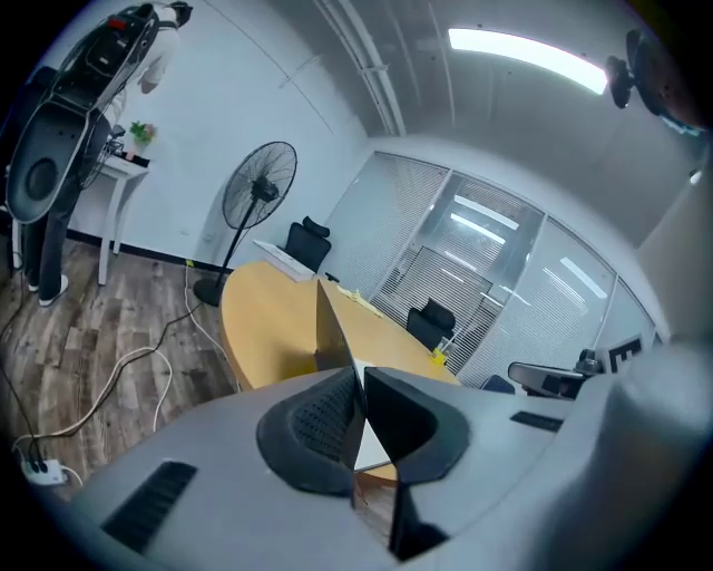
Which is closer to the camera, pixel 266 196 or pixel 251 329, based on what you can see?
pixel 251 329

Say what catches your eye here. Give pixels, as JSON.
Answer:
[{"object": "sheet", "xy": [331, 330]}]

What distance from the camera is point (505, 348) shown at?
1095 mm

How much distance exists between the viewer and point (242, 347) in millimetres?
207

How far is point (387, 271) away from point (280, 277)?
1.226 m

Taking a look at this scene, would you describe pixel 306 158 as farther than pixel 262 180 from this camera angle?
Yes

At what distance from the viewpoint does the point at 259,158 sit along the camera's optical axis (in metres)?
1.020

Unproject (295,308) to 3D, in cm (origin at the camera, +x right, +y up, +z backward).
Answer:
(-16.2, -6.6, -42.6)

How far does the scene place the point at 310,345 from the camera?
31.8cm

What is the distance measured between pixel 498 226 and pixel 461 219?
0.366 meters

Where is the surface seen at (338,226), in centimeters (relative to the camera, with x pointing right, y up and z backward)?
(-23.2, 69.2, -197.9)

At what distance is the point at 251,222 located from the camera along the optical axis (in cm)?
122.1

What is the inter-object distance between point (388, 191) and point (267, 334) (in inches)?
77.44

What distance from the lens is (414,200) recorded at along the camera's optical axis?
1628mm

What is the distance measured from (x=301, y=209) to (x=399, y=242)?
1.202 metres

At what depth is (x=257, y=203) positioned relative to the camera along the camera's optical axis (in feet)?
3.875

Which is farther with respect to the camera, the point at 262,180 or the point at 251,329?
the point at 262,180

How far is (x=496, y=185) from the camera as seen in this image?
4.107 feet
